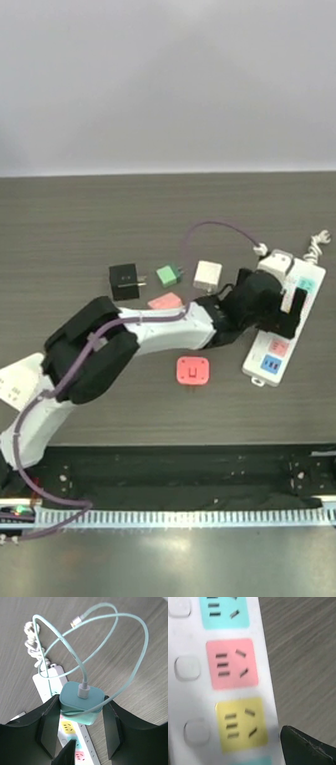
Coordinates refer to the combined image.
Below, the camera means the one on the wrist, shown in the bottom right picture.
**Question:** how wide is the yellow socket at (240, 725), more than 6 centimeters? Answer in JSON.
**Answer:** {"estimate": false}

